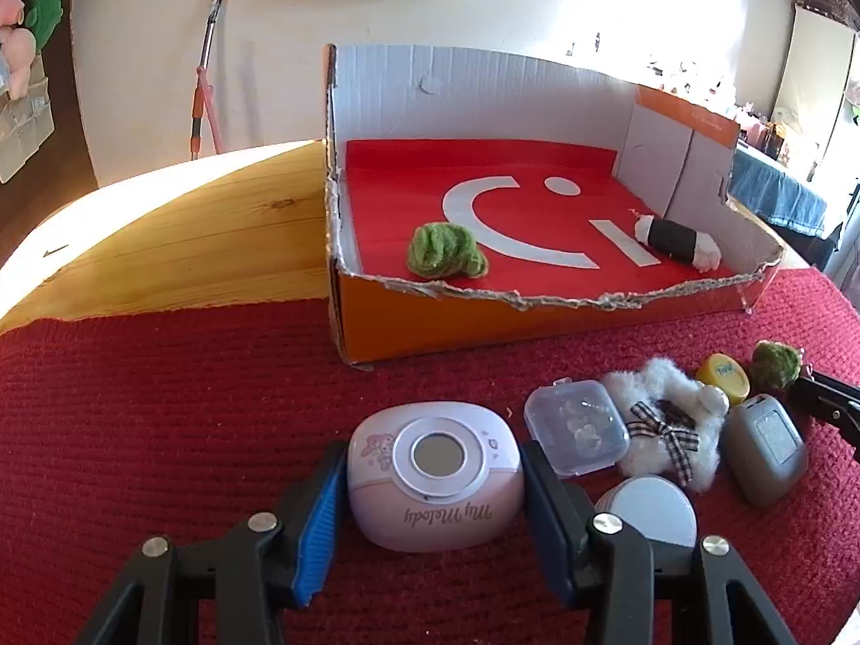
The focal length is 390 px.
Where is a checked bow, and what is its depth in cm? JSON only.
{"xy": [666, 425], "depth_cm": 11.9}
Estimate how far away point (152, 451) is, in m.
0.120
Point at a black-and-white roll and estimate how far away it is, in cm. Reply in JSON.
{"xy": [679, 240], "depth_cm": 21.5}
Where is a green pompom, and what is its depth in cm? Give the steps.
Location: (444, 253)
Endpoints: (407, 254), (478, 248)
Size in pixels = sqrt((478 - 407)^2 + (254 - 248)^2) = 71 px
Physical size ≈ 3.5 cm
Distance = focal length * physical size / size in pixels = 390 * 3.5 / 71 = 19.2 cm
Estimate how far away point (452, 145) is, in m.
0.290
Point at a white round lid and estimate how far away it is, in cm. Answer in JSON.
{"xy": [647, 510], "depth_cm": 10.2}
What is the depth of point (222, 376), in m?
0.150
